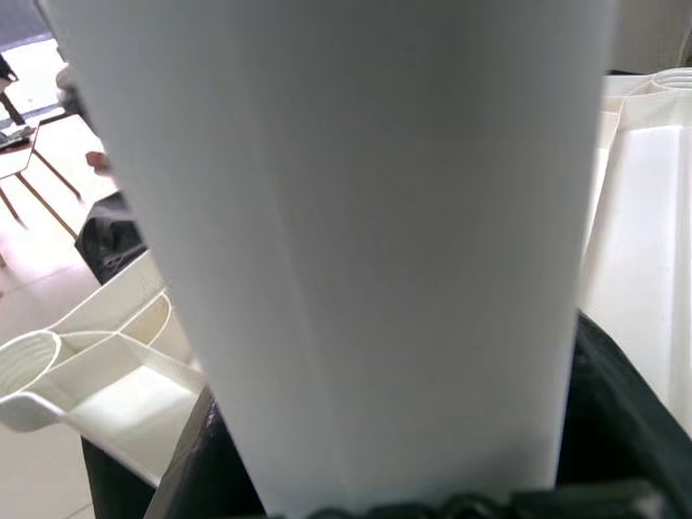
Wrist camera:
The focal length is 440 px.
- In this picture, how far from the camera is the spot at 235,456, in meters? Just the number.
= 0.063
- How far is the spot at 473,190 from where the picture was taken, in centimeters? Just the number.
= 4.7
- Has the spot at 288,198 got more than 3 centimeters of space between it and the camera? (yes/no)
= yes
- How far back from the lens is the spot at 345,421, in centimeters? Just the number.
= 5.8
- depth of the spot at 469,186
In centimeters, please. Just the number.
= 4.7
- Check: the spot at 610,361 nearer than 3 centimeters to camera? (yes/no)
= no
